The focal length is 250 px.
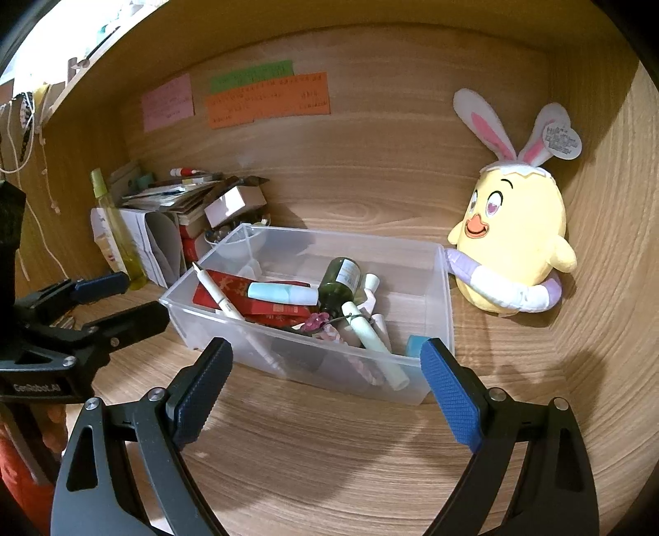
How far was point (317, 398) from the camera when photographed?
0.209 m

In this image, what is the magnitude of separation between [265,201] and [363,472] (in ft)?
1.291

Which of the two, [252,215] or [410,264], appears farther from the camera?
[252,215]

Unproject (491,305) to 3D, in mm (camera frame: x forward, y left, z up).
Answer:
(231, -180, -34)

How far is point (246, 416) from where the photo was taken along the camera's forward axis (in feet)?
0.639

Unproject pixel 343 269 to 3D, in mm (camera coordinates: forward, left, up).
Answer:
(289, -21, 6)

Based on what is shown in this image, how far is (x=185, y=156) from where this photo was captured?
390 mm

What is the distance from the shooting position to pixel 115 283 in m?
0.164

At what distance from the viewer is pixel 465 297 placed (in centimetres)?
29.7

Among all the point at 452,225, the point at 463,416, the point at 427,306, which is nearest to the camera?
the point at 463,416

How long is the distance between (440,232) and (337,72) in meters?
0.282

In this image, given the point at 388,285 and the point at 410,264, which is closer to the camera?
the point at 410,264

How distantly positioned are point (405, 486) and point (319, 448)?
0.250 feet

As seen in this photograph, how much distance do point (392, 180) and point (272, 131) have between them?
0.640ft

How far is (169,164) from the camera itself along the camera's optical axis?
405 mm

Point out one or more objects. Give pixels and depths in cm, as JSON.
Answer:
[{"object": "bin", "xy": [447, 297], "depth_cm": 19.6}]

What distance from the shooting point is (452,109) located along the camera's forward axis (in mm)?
254

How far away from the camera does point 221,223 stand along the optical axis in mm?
364
